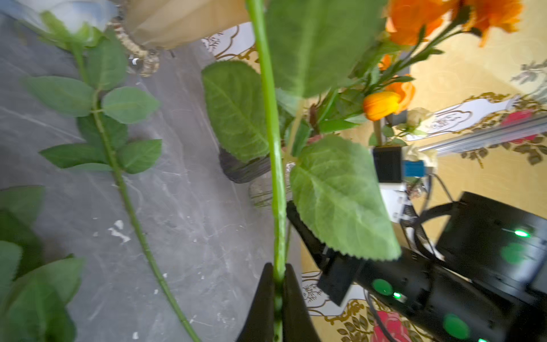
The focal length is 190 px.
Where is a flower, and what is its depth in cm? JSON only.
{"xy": [380, 103], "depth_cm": 26.0}
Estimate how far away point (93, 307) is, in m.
0.174
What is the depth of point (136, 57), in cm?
26.5
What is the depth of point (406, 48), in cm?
24.2
